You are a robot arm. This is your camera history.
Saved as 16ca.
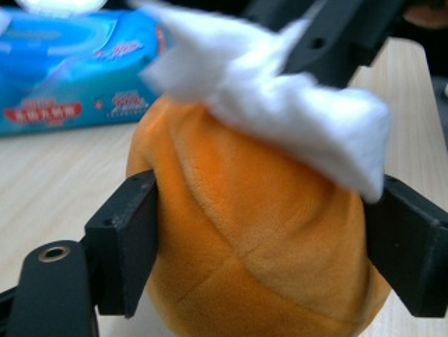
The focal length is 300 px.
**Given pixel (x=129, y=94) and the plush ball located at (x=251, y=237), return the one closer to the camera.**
plush ball located at (x=251, y=237)

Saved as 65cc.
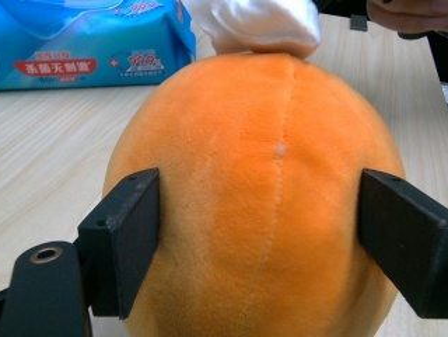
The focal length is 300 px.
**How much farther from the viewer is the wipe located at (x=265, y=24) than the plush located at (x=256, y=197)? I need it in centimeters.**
2.8

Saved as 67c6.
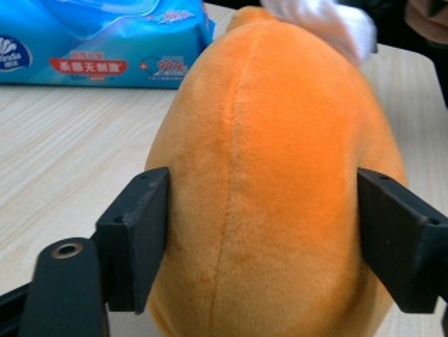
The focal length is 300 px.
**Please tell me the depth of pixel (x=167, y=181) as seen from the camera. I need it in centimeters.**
9.0

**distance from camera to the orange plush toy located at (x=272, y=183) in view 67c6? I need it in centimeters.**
7.9

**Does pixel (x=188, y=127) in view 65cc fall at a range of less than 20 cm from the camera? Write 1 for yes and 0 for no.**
1

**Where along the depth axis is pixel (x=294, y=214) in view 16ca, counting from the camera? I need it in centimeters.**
6.9

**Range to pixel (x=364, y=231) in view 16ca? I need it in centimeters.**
8.3

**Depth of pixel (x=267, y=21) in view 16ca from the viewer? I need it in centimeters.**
8.4

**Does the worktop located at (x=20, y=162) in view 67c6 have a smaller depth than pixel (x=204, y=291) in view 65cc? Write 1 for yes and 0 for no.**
0

